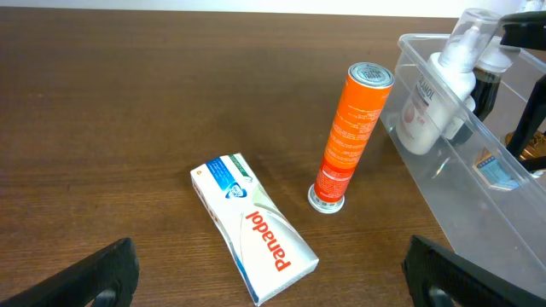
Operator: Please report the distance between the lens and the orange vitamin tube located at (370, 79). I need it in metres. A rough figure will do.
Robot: 0.16
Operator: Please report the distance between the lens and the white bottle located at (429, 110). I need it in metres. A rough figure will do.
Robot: 0.27
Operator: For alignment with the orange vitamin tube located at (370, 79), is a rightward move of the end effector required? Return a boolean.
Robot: true
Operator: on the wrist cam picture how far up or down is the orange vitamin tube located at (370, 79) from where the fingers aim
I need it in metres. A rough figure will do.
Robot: up by 0.04
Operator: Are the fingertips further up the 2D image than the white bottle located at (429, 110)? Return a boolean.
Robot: false
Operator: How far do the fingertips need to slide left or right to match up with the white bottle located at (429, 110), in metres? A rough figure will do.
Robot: right by 0.15
